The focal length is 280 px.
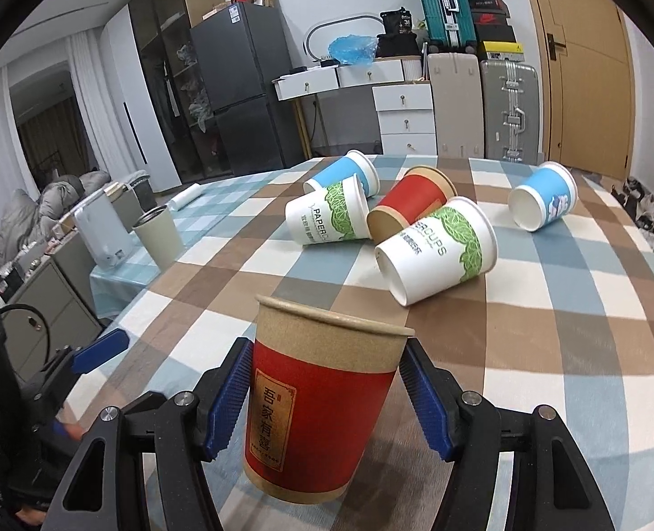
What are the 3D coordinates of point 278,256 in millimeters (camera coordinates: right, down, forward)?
(-58, -10, 331)

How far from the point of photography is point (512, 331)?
179 millimetres

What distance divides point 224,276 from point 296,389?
0.27 metres

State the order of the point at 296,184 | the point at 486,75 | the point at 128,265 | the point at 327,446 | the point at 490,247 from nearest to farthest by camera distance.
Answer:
the point at 327,446 → the point at 490,247 → the point at 296,184 → the point at 128,265 → the point at 486,75

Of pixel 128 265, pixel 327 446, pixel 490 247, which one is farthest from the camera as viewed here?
pixel 128 265

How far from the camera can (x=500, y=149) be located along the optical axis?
1.34m

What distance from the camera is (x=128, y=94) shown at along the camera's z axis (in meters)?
2.03

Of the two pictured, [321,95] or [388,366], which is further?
[321,95]

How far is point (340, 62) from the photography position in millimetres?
1446

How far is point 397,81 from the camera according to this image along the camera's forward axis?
4.600 feet

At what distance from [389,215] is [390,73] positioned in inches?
64.46

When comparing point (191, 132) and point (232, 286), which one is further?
point (191, 132)

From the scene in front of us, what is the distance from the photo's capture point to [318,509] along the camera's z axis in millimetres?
113

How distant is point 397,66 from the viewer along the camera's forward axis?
1.33 meters

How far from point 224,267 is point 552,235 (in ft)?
1.37

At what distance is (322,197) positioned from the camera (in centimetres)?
29.5

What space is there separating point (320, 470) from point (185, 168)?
10.342 ft

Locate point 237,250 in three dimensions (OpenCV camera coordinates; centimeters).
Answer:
(-12.4, -2.1, 36.7)

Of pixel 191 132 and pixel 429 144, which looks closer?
pixel 429 144

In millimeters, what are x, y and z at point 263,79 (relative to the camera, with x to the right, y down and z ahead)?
(-444, -1309, 1588)

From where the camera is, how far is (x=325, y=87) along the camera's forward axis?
1.59 meters

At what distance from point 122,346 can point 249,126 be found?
204.1 centimetres

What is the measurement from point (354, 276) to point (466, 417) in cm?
21.1
